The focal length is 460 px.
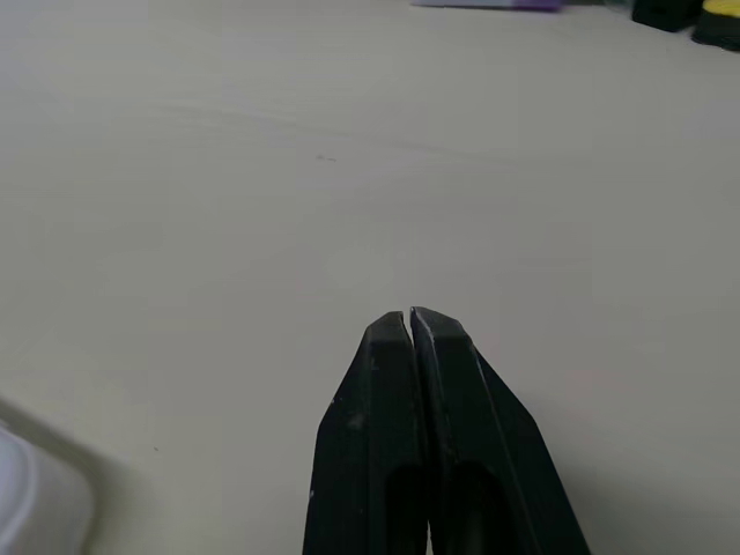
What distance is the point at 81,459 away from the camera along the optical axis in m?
0.116

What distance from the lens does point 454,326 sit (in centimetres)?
8.2

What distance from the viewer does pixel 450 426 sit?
0.205 feet

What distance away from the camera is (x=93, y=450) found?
118 millimetres

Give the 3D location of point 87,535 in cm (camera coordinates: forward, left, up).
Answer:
(10.4, 6.3, -6.0)

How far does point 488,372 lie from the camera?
7.2 cm

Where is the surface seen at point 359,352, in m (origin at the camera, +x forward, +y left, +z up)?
(0.079, 0.001, -0.013)

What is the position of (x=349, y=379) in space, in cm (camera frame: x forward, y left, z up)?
(7.3, 0.2, -1.7)

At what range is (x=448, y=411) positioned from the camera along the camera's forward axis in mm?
64

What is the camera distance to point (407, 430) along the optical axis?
6.3cm

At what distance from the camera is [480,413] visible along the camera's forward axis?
6.4cm

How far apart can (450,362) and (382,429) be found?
0.053 feet

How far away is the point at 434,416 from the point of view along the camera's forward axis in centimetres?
6.7
